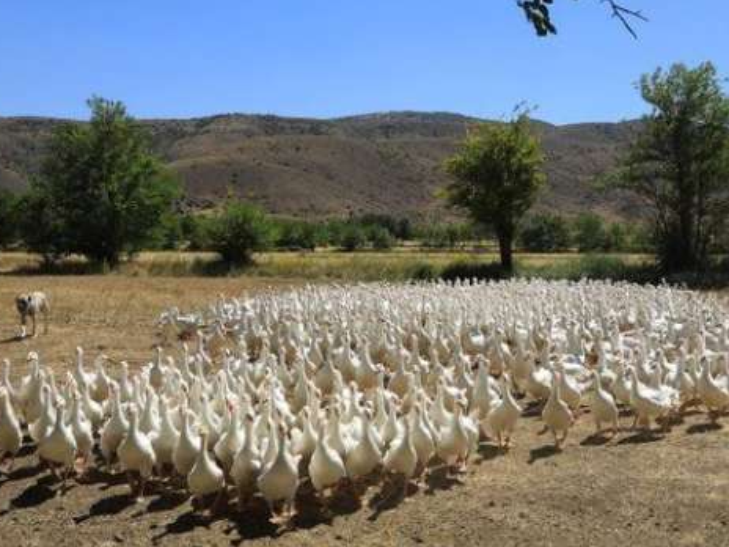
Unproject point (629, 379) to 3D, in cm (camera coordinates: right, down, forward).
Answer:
(283, 113, 927)

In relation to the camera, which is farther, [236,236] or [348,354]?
[236,236]

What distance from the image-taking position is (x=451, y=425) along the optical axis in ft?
24.6

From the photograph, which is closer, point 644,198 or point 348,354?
point 348,354

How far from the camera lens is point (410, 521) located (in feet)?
21.8

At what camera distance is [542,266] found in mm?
32779

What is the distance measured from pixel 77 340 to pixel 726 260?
2417 centimetres

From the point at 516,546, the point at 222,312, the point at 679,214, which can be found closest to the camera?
the point at 516,546

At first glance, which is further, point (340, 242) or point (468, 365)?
point (340, 242)

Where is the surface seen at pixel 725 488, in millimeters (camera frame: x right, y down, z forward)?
(2959, 1757, 7161)

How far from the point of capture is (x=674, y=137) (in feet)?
103

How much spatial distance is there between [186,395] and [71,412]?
121 centimetres

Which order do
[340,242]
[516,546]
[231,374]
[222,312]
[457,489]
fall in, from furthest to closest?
[340,242]
[222,312]
[231,374]
[457,489]
[516,546]

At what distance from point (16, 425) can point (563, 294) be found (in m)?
11.0

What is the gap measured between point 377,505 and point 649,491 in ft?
7.31

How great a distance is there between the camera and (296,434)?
286 inches

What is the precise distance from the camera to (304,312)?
14.9 meters

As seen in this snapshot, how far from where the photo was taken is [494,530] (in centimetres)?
641

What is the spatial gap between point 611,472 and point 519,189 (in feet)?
81.9

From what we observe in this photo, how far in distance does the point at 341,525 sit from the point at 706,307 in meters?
10.9

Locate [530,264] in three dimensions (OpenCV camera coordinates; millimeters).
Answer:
(6807, -368, 35373)

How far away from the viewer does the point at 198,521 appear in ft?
22.0

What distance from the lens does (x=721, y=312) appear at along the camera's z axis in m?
15.2
